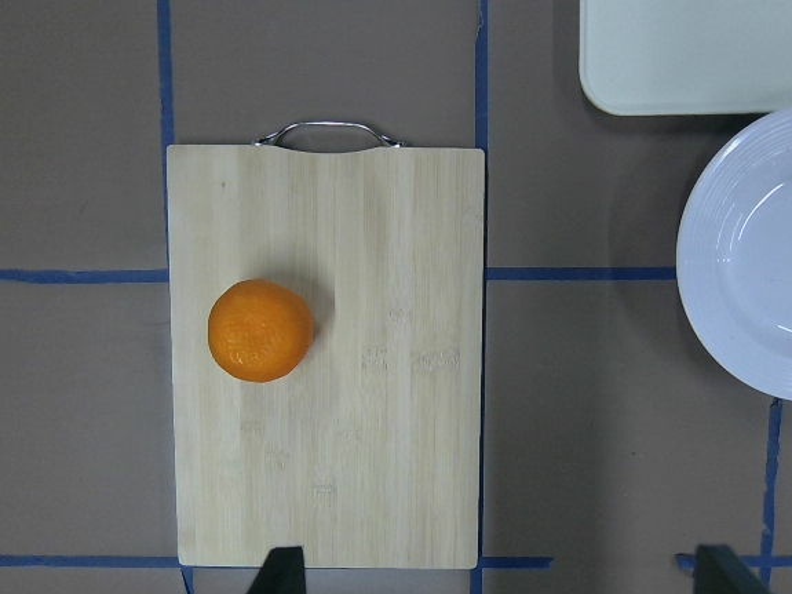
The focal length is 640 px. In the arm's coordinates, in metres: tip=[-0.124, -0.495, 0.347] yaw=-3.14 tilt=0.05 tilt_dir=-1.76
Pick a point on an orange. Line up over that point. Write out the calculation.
Orange: pixel (259, 328)
Going straight down, the gripper lands at: (459, 379)
Offset right in the image ≈ -0.136 m
Offset up in the image ≈ 0.046 m
Image right, in the arm's axes = (cos(yaw), sin(yaw)) = (cos(-3.14), sin(-3.14)) = (-1.000, -0.002)
Image up, in the arm's axes = (-sin(yaw), cos(yaw)) = (0.002, -1.000)
Move = offset right × image right + offset up × image up = -0.136 × (-1.000, -0.002) + 0.046 × (0.002, -1.000) = (0.136, -0.046) m
Target = tip + move = (-0.124, -0.495) + (0.136, -0.046) = (0.012, -0.541) m
Length of the move = √(0.136² + (-0.046)²) = 0.144 m
Lined up before the move (within 0.02 m)? 0.144 ≥ 0.02, so no
